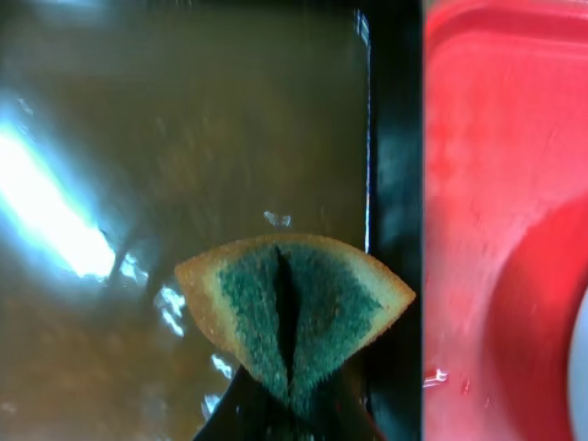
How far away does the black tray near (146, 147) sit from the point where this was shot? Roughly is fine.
about 6 inches
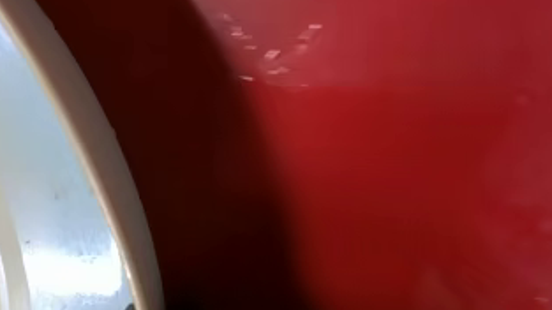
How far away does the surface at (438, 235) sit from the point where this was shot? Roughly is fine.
about 3 inches
